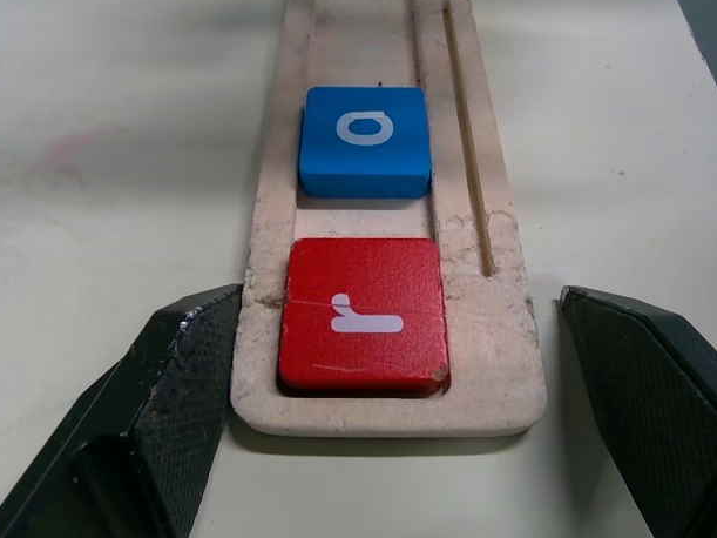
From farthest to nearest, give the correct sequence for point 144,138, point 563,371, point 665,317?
point 144,138 → point 563,371 → point 665,317

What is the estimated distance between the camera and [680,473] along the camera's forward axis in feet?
0.21

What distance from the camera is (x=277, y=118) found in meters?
0.13

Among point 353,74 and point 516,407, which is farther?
point 353,74

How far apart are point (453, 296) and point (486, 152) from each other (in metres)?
0.05

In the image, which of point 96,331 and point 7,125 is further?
point 7,125

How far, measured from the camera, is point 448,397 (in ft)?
0.29

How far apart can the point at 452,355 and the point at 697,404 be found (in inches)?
1.62

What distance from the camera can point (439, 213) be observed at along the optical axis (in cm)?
11.4

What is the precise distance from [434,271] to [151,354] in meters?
0.06

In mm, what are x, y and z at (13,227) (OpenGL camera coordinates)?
(-93, 11, -125)

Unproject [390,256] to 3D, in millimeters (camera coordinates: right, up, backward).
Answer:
(7, 3, -97)

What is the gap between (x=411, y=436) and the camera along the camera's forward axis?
88 mm

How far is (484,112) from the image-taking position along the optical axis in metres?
0.13

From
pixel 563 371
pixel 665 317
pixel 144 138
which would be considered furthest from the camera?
pixel 144 138

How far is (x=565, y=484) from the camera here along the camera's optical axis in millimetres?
90

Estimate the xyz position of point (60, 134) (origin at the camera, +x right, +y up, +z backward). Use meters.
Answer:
(-0.091, 0.041, -0.142)

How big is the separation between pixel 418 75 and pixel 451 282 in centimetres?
7.8

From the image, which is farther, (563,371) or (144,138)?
(144,138)

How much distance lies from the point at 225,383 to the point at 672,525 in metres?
0.08

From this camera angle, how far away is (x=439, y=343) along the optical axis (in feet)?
0.29

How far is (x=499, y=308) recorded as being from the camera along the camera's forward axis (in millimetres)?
98

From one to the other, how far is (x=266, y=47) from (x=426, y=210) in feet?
0.29
